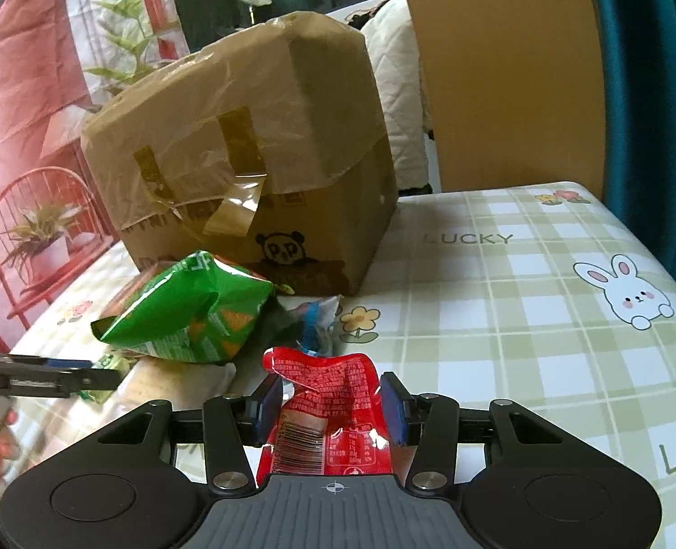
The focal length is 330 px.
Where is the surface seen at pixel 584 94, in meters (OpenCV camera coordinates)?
(0.367, -0.280, 0.350)

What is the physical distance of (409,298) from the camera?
276 mm

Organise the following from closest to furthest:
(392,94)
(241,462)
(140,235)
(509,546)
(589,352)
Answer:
(509,546), (241,462), (589,352), (140,235), (392,94)

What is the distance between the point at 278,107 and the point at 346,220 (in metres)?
0.11

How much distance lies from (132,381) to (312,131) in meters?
0.24

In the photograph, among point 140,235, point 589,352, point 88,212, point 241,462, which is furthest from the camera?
point 88,212

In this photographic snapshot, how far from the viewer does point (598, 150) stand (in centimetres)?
38.3

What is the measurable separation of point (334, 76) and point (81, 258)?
3.535ft

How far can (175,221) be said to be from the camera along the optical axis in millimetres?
311

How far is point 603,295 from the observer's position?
8.46 inches

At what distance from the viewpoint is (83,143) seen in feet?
0.94

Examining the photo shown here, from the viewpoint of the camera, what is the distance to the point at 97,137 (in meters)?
0.27

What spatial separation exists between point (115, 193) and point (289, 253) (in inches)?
8.82

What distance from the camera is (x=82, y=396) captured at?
0.834 feet

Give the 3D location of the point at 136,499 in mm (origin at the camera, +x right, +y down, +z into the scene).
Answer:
(-36, 39, 42)

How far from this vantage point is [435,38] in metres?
0.45

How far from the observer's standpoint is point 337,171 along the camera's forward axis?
253mm

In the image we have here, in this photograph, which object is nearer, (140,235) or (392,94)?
(140,235)

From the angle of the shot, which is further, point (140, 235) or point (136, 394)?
point (140, 235)

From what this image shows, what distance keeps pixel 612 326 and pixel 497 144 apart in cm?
42.0

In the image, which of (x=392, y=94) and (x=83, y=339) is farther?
(x=392, y=94)

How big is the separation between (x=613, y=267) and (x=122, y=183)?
0.50m

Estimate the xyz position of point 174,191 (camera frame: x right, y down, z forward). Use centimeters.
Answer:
(-15.2, -8.0, 28.5)
